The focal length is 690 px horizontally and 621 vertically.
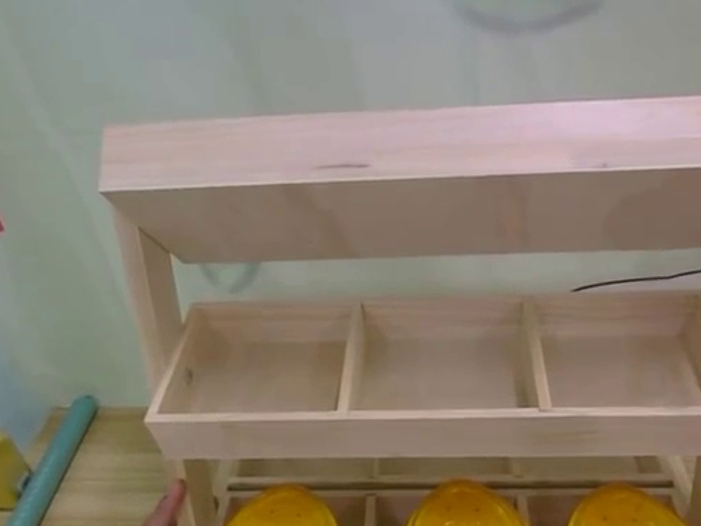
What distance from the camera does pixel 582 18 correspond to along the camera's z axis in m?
0.51

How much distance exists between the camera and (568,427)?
417 millimetres

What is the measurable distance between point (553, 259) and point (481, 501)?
0.878 feet

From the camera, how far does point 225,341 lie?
543 mm

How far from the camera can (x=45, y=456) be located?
0.68 meters

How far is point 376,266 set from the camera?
652 mm

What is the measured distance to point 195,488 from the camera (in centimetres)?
52.8

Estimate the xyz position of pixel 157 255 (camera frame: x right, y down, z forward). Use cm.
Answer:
(-13.3, -0.5, 48.5)

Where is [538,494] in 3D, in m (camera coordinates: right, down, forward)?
(0.161, 0.219, 0.558)

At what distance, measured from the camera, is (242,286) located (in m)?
0.65

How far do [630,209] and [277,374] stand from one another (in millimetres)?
284

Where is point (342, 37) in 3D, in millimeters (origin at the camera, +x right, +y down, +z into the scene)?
(-5, -178, 522)

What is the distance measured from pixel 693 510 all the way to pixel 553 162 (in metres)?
0.35

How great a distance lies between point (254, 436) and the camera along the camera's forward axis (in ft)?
1.44

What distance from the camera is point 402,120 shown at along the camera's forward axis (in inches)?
15.88
